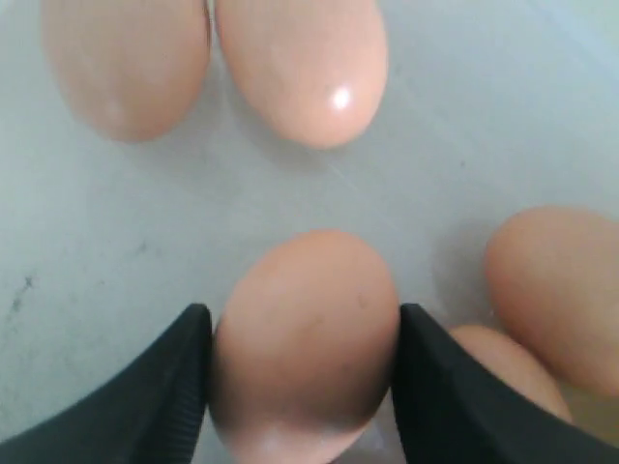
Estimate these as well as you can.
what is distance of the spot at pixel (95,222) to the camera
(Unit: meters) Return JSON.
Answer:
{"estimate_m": 0.148}
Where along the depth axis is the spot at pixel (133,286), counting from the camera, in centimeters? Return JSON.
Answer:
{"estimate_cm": 14.6}
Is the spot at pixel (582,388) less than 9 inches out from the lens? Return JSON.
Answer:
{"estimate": true}
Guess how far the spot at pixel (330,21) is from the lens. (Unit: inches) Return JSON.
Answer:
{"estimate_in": 4.6}
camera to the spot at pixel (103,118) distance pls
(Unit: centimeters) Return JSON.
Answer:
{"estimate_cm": 12.3}
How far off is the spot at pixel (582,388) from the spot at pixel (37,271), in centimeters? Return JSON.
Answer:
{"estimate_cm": 15.3}
